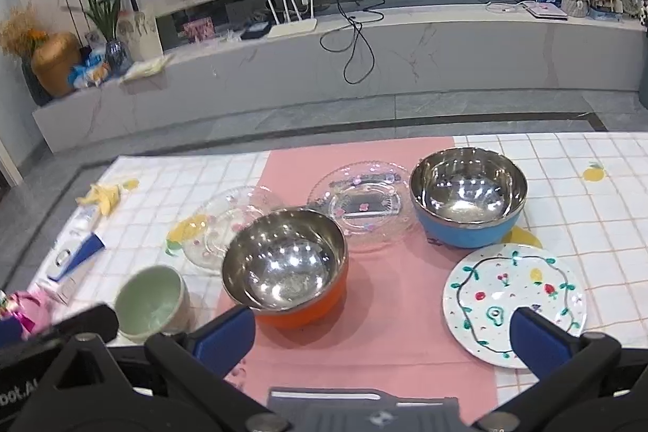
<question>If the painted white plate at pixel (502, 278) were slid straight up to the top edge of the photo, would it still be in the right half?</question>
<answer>yes</answer>
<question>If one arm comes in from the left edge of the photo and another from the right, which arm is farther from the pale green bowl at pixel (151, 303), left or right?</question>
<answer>right</answer>
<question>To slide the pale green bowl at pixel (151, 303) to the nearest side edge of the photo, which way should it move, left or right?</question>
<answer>left</answer>
